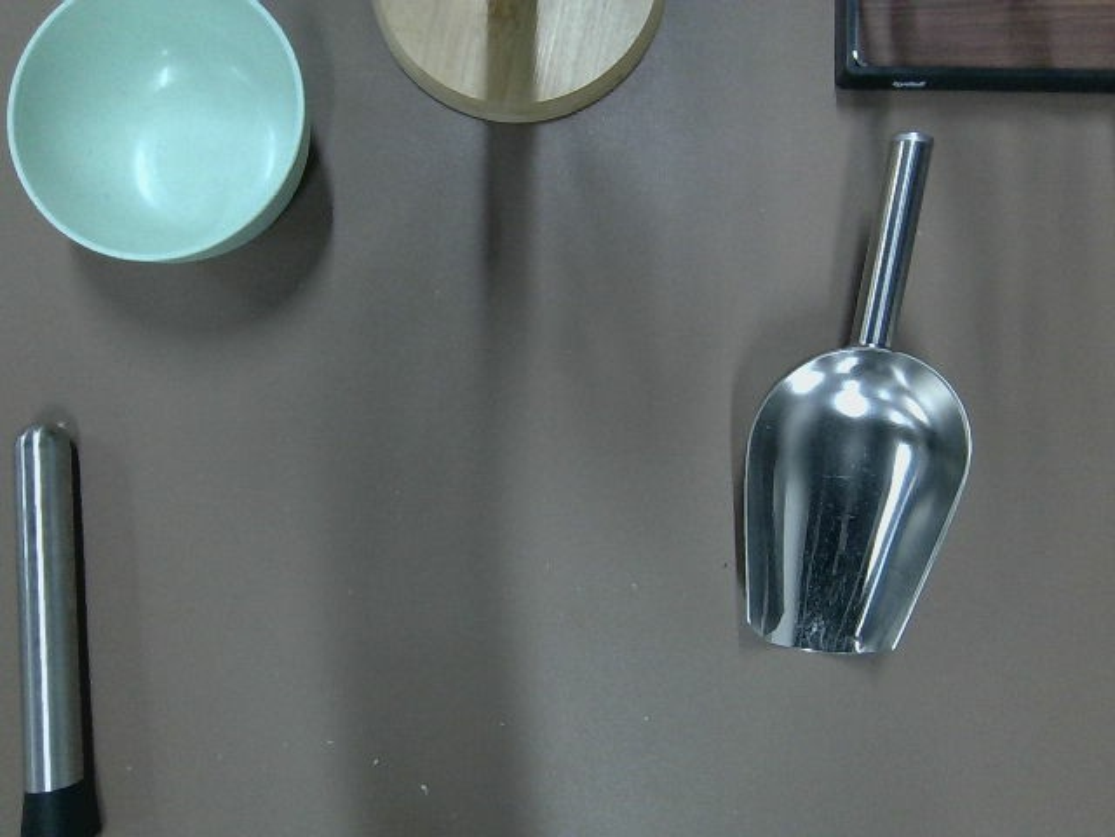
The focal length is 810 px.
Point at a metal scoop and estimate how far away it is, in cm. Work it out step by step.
Position in the image: (861, 436)
Opposite edges: (799, 368), (970, 438)
Size in pixels = √((970 − 799)² + (438 − 368)²) = 185 px
True size ≈ 7.9 cm
Depth = focal length × true size ÷ size in pixels = 810 × 7.9 ÷ 185 = 34.6 cm
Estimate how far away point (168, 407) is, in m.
0.40
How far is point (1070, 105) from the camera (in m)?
0.40
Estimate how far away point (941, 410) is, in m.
0.35
